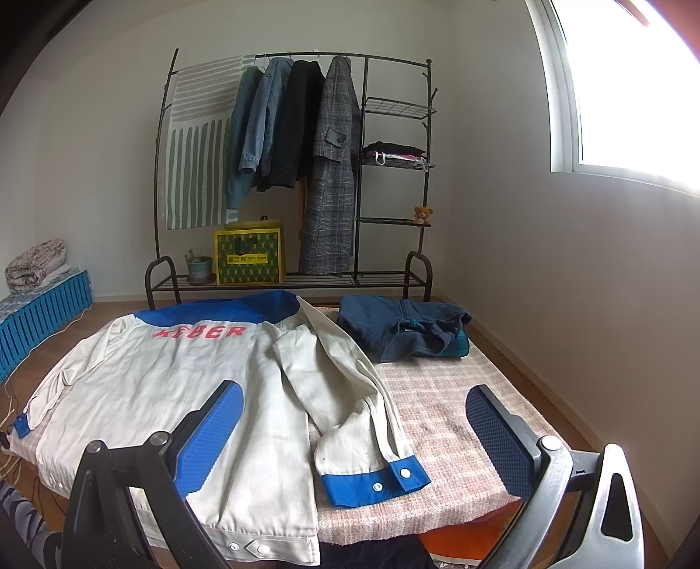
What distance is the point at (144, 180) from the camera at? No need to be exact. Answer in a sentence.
From where the picture was taken, the point at (144, 180) is about 1.3 m away.
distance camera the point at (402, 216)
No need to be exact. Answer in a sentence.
Seen from the camera, the point at (402, 216) lies at a depth of 1.6 m.
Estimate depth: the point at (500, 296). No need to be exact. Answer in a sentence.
The camera's distance to the point at (500, 296) comes out to 1.4 m.
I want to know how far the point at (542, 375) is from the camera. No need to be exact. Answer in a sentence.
In camera coordinates, the point at (542, 375) has a depth of 1.0 m.
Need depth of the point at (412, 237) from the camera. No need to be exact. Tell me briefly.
The point at (412, 237) is at a depth of 1.7 m.
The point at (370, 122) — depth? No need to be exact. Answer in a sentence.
The camera is separated from the point at (370, 122) by 1.3 m.
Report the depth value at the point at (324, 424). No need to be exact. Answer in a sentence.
Seen from the camera, the point at (324, 424) lies at a depth of 0.4 m.
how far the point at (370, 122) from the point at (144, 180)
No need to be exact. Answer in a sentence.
distance from the point at (370, 122) to the point at (144, 180) is roughly 1.5 m
